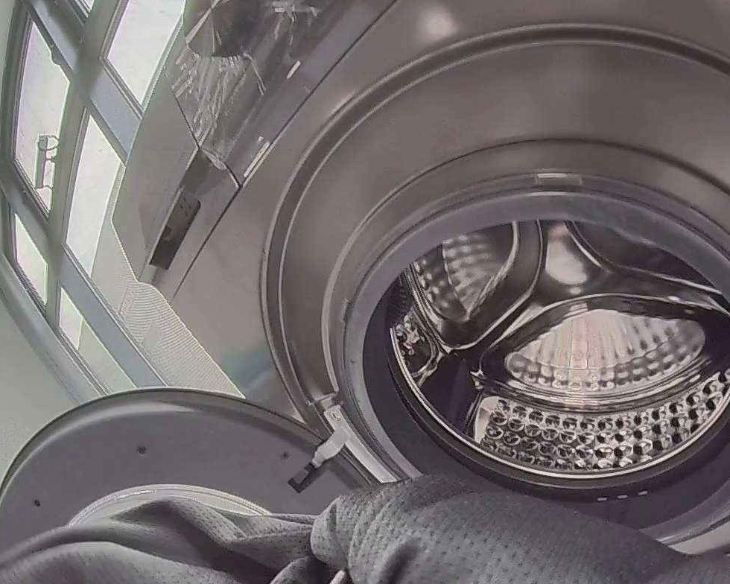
[request] Which object has the greater depth, pixel column 249, row 317 or pixel column 640, row 124?
[reply] pixel column 249, row 317
[request] For this image, determine the depth of pixel column 251, row 234. Round it.
[reply] approx. 0.28 m
[request] Depth to pixel column 448, row 285, please. Round it.
[reply] approx. 0.58 m
[request] So how far away from us is pixel column 140, row 229 in this picture? Round it.
[reply] approx. 0.35 m
[request] Check whether the distance from the camera to pixel column 299, row 140 is below 0.1 m.
[reply] nope
[request] What's the camera depth reading for pixel column 453, row 127? Round it.
[reply] approx. 0.19 m
[request] Distance of pixel column 640, row 124 relative to pixel column 140, row 229? Round it.
[reply] approx. 0.39 m
[request] What is the direct line distance between pixel column 251, row 234 and pixel column 453, row 127? Round it.
[reply] approx. 0.16 m
